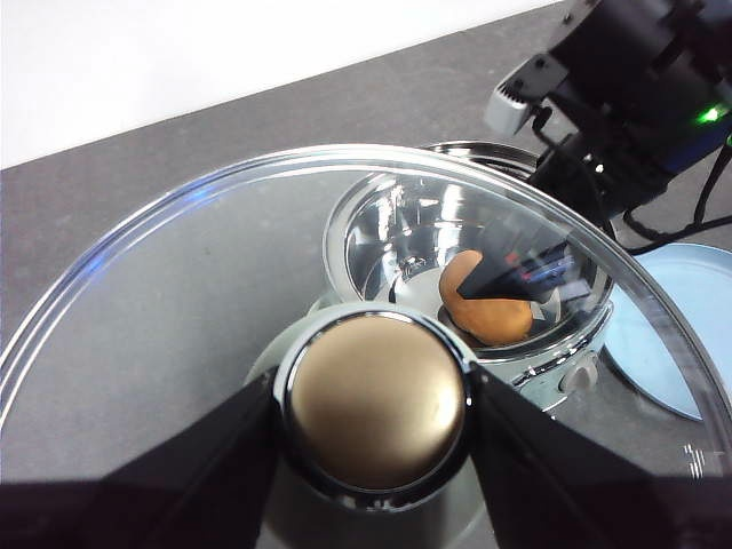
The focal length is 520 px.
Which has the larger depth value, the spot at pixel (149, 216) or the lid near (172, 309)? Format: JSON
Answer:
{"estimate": "lid near (172, 309)"}
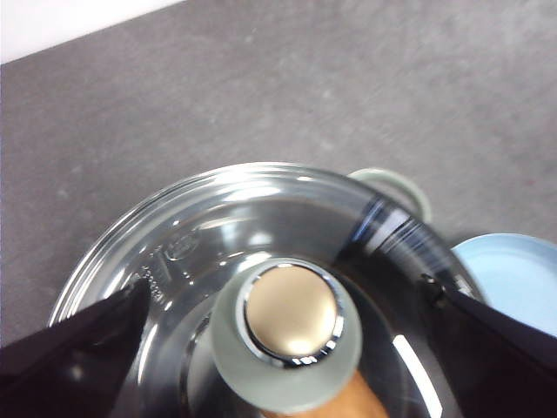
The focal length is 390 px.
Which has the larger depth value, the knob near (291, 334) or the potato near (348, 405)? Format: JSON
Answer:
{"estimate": "potato"}
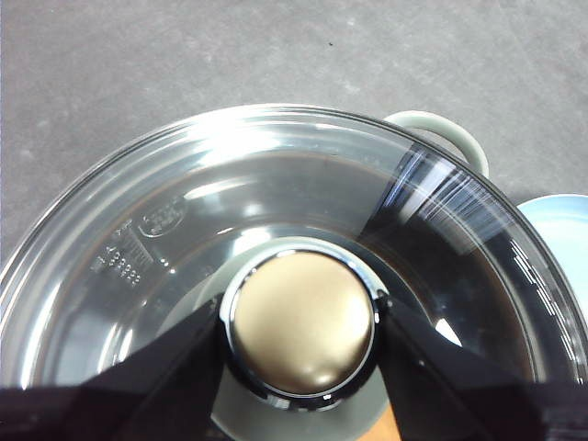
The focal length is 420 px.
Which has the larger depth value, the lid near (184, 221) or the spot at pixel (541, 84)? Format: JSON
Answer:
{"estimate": "spot at pixel (541, 84)"}
